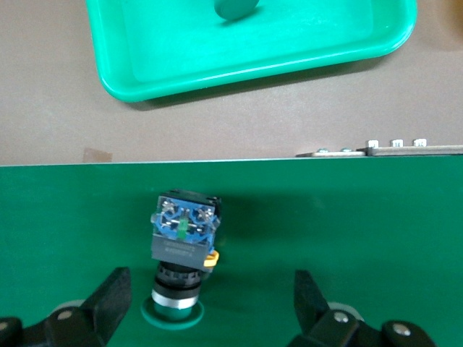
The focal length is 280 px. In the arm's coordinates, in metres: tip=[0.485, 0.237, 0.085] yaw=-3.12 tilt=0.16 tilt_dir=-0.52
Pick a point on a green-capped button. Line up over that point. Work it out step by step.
Green-capped button: pixel (184, 231)
Where the gripper would land: (221, 263)
Gap right in the picture ~ -0.014 m
Gap up in the picture ~ 0.029 m
Picture right, in the arm's axes = (cos(yaw), sin(yaw)) = (cos(-3.12), sin(-3.12)) = (-1.000, -0.022)
Picture up, in the arm's axes = (-sin(yaw), cos(yaw)) = (0.022, -1.000)
Move = gap right * picture right + gap up * picture up = -0.014 * (-1.000, -0.022) + 0.029 * (0.022, -1.000) = (0.015, -0.029) m
Target = tip + move = (0.485, 0.237) + (0.015, -0.029) = (0.500, 0.208) m
Distance to move = sqrt(0.015**2 + (-0.029)**2) = 0.033 m
Lined up before the move (within 0.02 m)? 0.033 >= 0.02, so no
